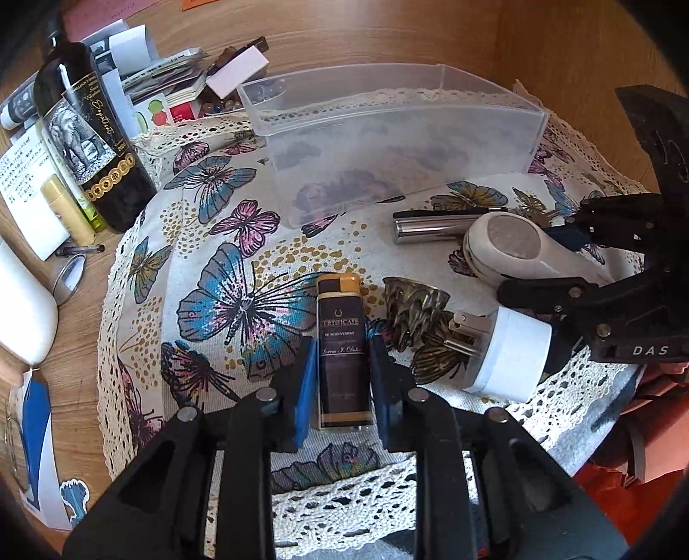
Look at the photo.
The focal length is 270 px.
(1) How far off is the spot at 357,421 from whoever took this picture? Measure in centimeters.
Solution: 10.0 centimeters
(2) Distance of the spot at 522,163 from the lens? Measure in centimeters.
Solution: 21.0 centimeters
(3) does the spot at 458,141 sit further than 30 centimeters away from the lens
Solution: nope
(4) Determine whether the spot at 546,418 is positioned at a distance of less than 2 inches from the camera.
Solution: nope
